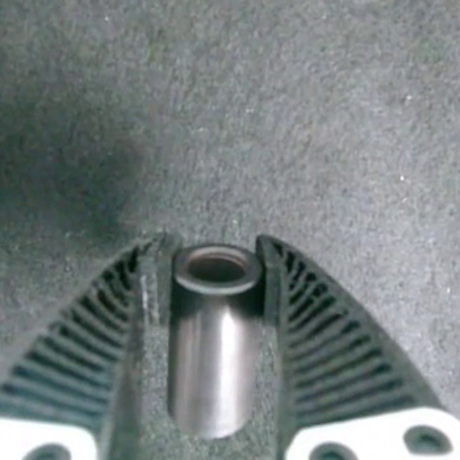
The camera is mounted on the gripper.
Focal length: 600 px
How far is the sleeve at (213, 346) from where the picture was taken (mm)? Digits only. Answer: 118
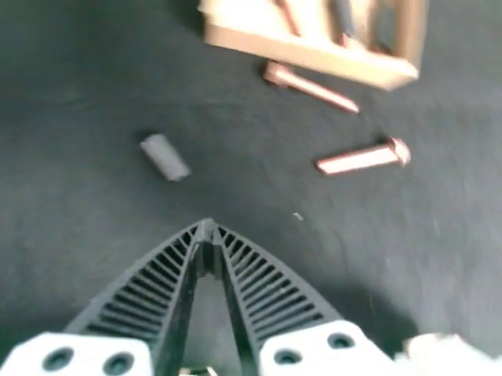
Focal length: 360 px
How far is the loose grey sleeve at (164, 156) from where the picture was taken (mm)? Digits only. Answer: 268
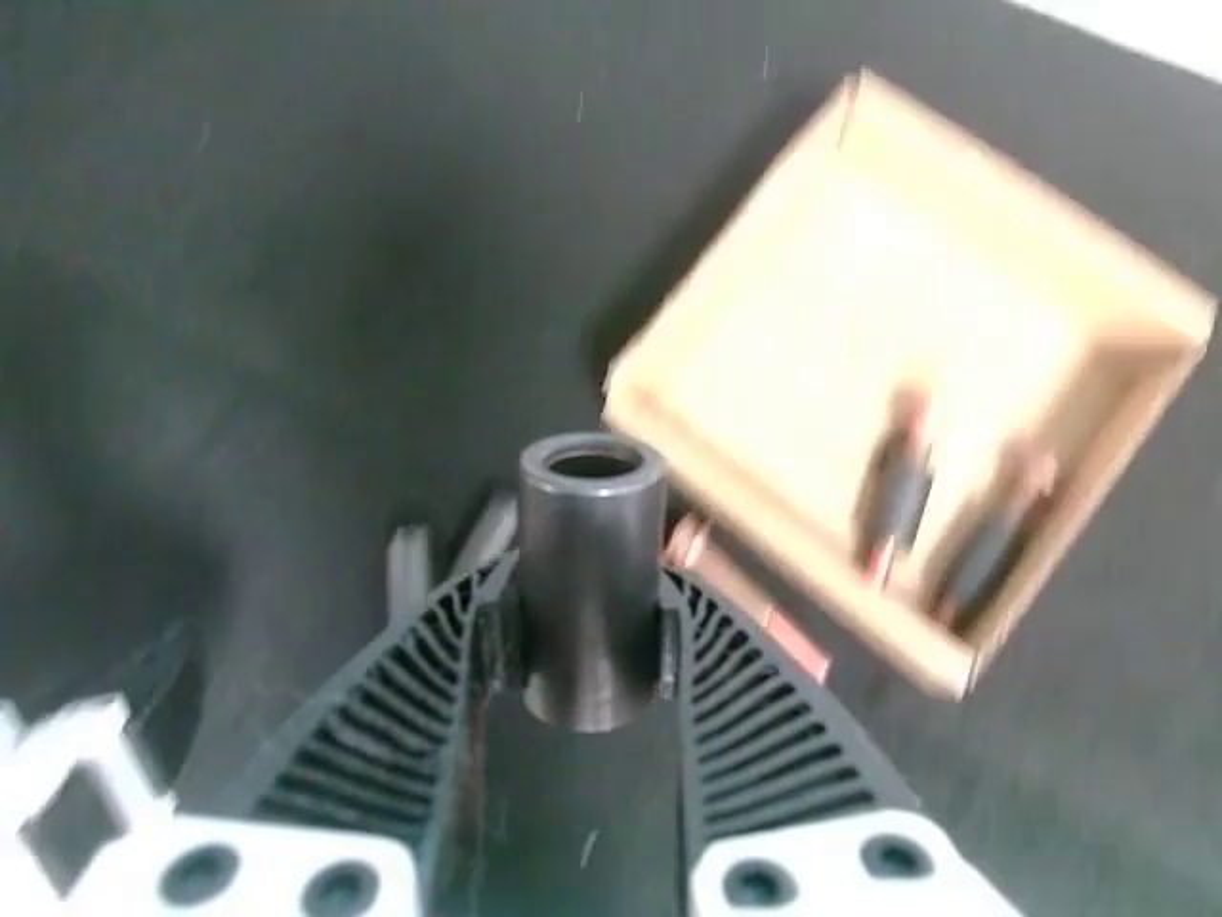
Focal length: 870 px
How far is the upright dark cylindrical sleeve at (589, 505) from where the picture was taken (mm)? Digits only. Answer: 114
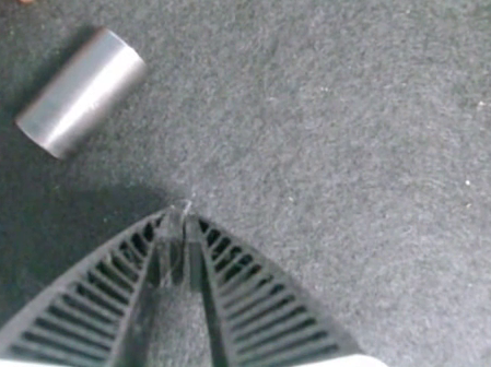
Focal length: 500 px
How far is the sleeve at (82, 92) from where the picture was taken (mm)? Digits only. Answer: 127
